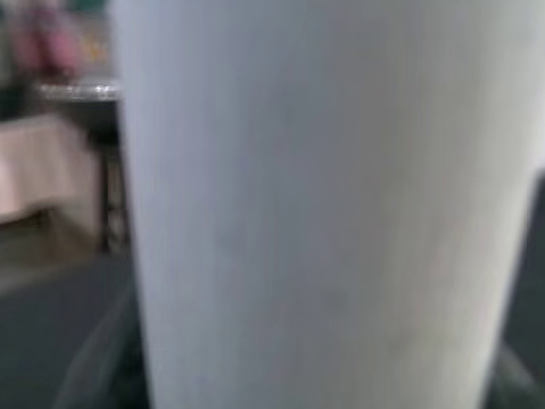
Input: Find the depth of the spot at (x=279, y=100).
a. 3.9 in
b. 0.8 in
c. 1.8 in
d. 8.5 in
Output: c.
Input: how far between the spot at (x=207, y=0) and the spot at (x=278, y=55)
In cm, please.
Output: 0.9 cm
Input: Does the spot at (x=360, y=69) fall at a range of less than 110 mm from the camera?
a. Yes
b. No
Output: a.
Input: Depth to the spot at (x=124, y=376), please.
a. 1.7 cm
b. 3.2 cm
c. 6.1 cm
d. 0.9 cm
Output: c.
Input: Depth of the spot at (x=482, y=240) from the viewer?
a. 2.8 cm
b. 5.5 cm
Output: b.
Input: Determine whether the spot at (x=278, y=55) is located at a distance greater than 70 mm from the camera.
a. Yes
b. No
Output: b.
